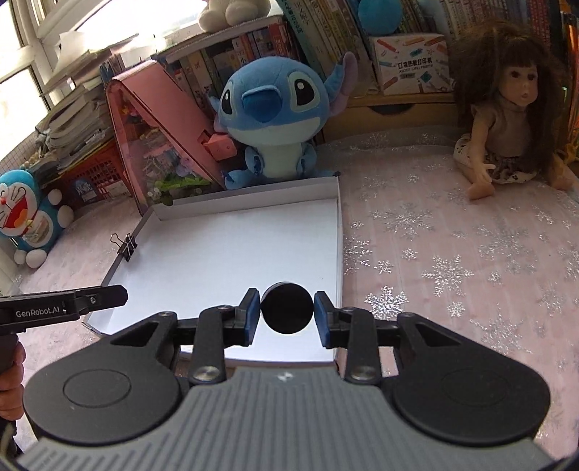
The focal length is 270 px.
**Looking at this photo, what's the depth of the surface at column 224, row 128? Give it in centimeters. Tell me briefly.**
Depth: 36.5 cm.

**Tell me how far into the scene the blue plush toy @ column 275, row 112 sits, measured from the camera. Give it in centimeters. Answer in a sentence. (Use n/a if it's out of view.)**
It's 29.3 cm away.

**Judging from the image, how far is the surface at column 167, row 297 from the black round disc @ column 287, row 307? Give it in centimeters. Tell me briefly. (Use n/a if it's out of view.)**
Roughly 21.4 cm.

